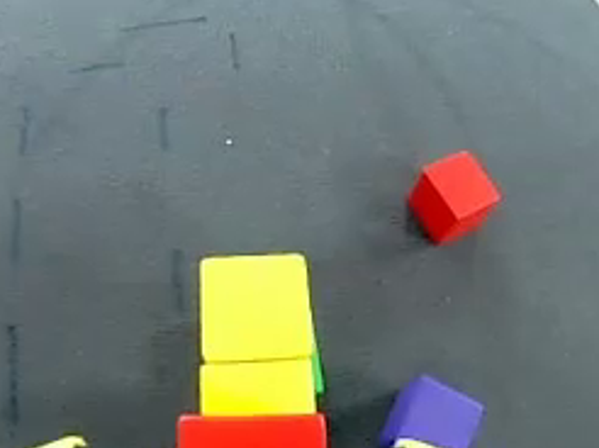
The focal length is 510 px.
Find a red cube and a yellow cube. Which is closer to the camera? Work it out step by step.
Red cube: pixel (454, 196), depth ≈ 22.6 cm
Yellow cube: pixel (254, 300), depth ≈ 14.4 cm
Compare the depths: 14.4 < 22.6
Closer: yellow cube
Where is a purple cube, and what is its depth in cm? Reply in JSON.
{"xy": [434, 415], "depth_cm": 18.6}
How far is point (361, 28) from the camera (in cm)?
31.5
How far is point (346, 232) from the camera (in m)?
0.253
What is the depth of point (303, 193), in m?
0.262
